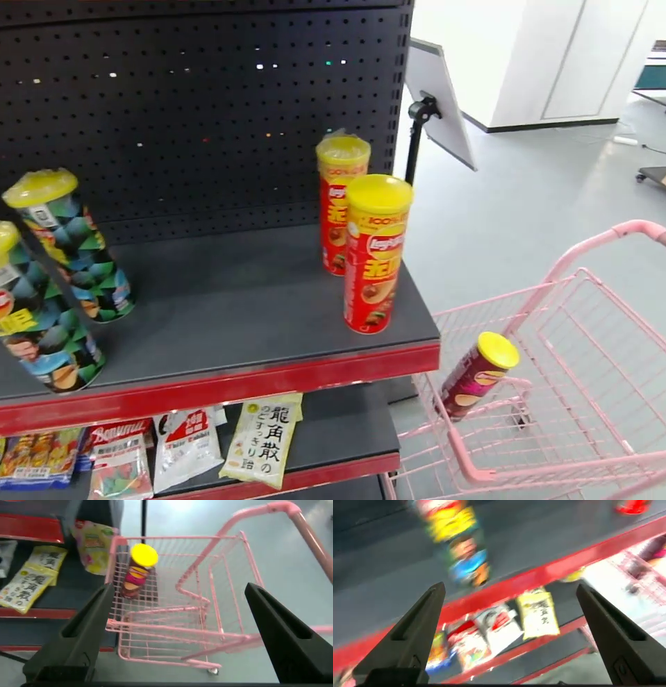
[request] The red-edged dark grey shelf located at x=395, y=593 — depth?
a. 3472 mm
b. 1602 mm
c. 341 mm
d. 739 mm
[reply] c
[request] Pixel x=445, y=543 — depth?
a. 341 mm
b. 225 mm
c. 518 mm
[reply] b
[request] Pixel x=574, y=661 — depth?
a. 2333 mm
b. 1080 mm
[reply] b
